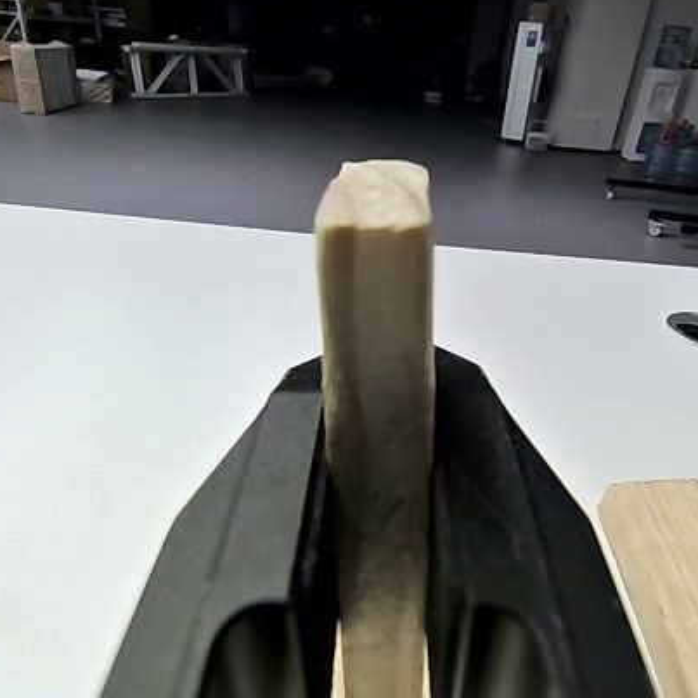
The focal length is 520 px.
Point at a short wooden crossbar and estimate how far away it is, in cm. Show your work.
Position in the image: (376, 317)
Endpoints: (325, 429), (434, 428)
Size in the image = √((434 - 325)² + (429 - 428)²) = 109 px
Real size ≈ 1.3 cm
Distance = focal length × real size / size in the image = 520 × 1.3 / 109 = 6.2 cm
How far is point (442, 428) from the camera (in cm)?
6.9
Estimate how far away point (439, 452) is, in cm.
6.7
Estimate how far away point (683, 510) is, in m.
0.159
